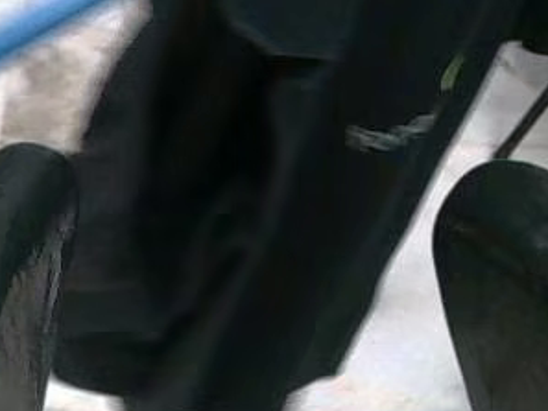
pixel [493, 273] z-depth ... 8.5 centimetres
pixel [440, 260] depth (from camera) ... 10.4 centimetres
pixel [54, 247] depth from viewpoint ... 8.5 centimetres
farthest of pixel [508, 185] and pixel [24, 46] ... pixel [24, 46]
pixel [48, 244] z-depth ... 8.3 centimetres
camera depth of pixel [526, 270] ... 7.9 centimetres
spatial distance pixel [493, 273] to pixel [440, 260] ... 1.9 centimetres
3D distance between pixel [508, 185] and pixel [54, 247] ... 5.5 centimetres
